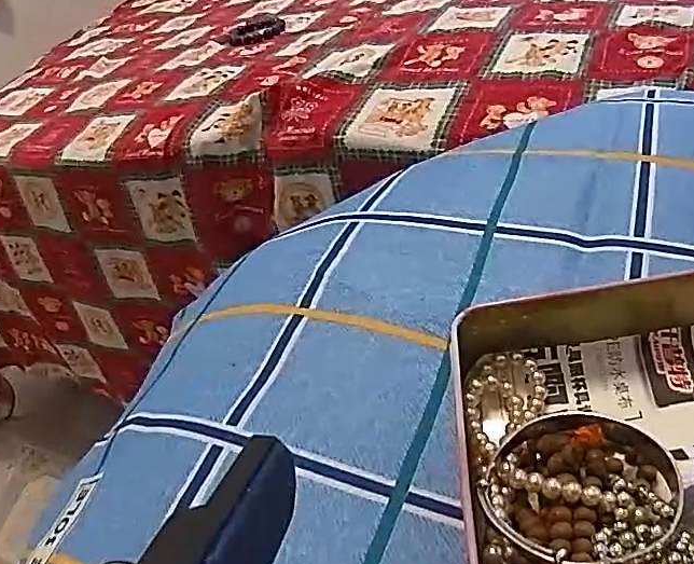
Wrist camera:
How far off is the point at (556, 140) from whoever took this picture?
approximately 39.1cm
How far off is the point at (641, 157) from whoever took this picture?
approximately 35.7cm
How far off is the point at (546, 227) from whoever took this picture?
approximately 33.2cm
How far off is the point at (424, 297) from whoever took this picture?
approximately 31.5cm
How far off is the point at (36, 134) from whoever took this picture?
approximately 75.3cm
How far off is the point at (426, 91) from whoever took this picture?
approximately 54.0cm
